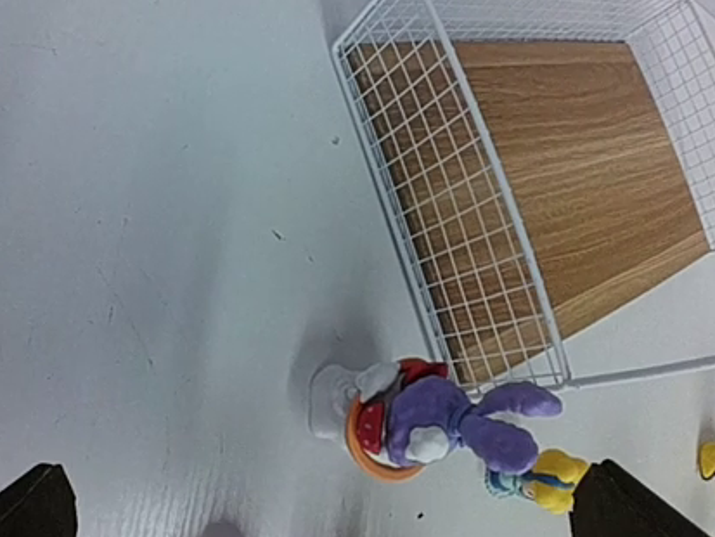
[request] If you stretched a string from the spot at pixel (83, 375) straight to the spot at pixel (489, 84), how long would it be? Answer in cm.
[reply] 27.9 cm
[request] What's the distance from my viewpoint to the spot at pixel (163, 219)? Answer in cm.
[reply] 24.9 cm
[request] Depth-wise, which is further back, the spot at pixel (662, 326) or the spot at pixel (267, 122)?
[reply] the spot at pixel (662, 326)
